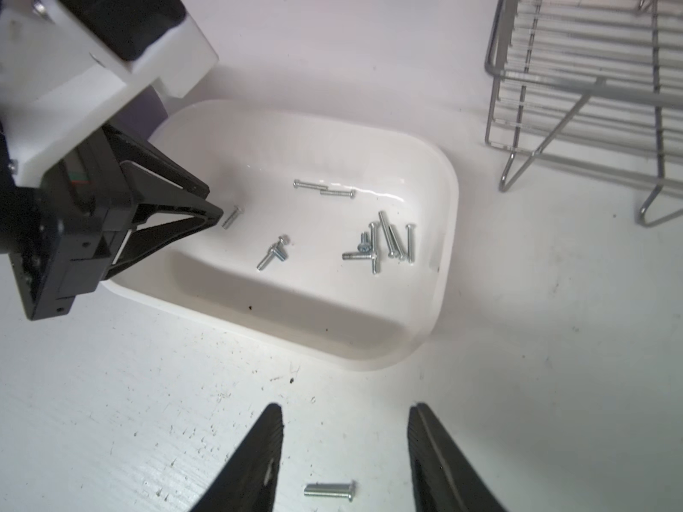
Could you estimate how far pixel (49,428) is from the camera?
Its depth is about 0.223 m.
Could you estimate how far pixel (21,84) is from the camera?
Its depth is about 0.103 m.
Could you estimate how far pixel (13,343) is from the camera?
Its depth is about 0.250 m.
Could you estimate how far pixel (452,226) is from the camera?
Its depth is about 0.184 m.
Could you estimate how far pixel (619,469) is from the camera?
Its depth is about 0.184 m.
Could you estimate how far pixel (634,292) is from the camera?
Its depth is about 0.222 m.
